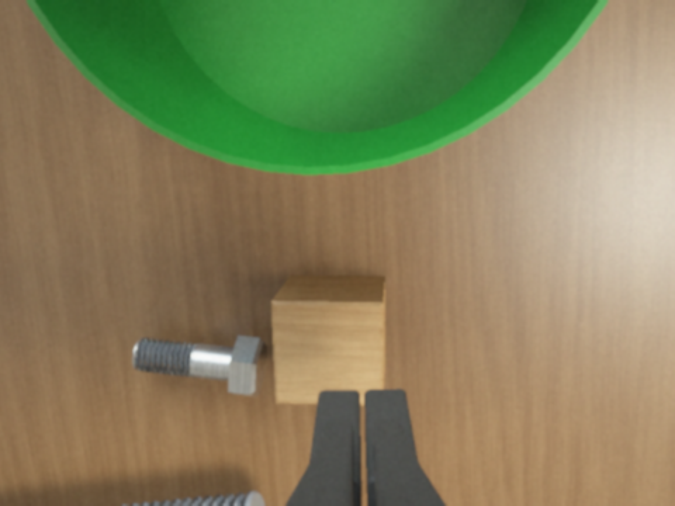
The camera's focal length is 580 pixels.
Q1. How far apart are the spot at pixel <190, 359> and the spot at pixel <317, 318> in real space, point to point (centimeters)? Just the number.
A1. 4.4

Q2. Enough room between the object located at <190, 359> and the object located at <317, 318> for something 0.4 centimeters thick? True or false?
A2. True.

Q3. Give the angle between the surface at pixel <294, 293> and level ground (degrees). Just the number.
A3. 90

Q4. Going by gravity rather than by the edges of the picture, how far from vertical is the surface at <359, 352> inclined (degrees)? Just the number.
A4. 90

